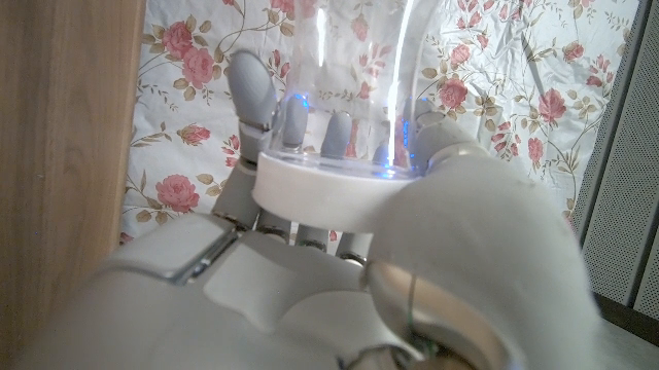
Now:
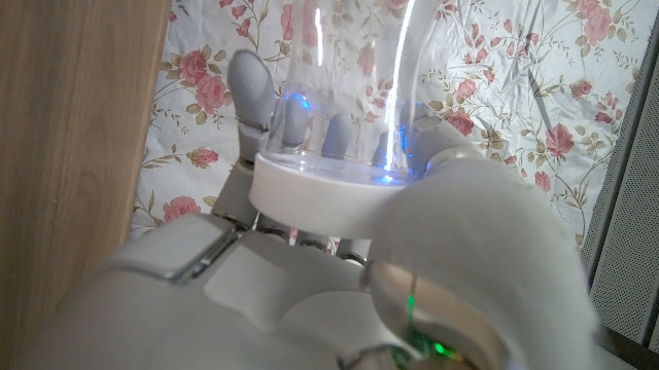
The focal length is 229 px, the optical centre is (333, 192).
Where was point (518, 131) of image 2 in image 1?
[511, 97]
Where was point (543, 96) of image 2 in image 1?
[536, 60]
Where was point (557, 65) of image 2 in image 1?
[550, 28]
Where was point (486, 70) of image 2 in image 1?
[480, 35]
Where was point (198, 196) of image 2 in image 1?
[191, 174]
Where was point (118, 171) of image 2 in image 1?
[106, 148]
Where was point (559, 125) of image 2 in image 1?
[552, 90]
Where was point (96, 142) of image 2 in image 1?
[80, 116]
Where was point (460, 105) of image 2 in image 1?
[454, 71]
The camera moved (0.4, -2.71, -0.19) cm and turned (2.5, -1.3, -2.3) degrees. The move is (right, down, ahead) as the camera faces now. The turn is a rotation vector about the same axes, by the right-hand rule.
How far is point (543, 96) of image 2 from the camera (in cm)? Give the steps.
Same point in image 1: (536, 60)
Lens distortion: small, but non-square pixels can throw off triangulation
Depth by eye ≈ 44.4 cm
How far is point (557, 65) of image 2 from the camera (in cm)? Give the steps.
Same point in image 1: (550, 28)
Lens distortion: small, but non-square pixels can throw off triangulation
Depth by eye ≈ 43.8 cm
